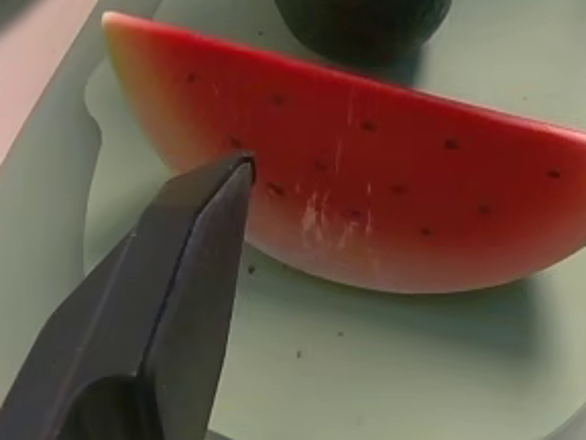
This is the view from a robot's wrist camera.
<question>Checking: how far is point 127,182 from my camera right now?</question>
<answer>The depth is 0.248 meters.</answer>
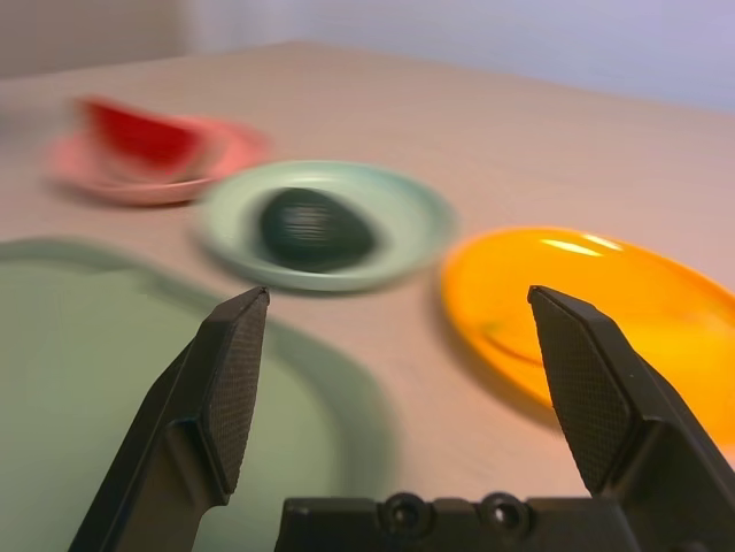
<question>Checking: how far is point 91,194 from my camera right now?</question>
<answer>The depth is 0.383 meters.</answer>
